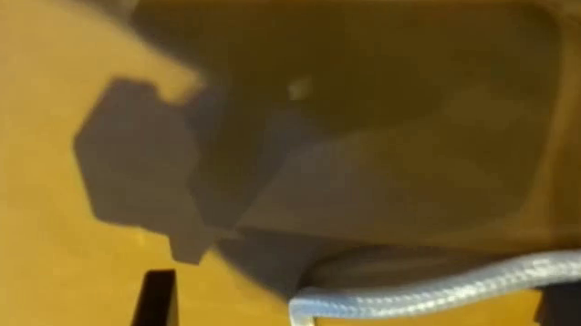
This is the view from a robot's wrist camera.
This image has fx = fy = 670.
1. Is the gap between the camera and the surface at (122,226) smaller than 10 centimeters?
No
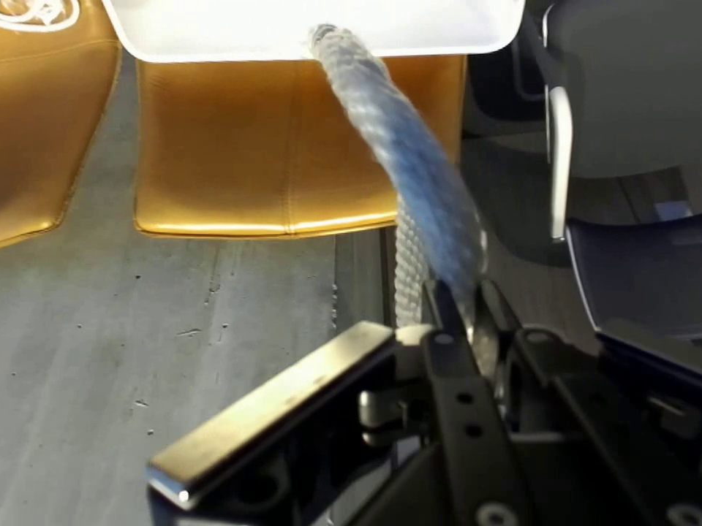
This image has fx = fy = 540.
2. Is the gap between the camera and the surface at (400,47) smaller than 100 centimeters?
Yes
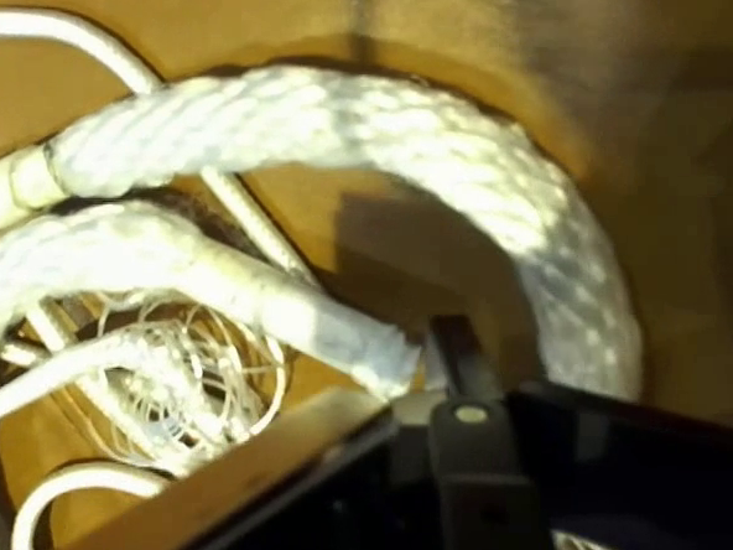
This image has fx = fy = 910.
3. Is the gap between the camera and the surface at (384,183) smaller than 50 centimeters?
Yes
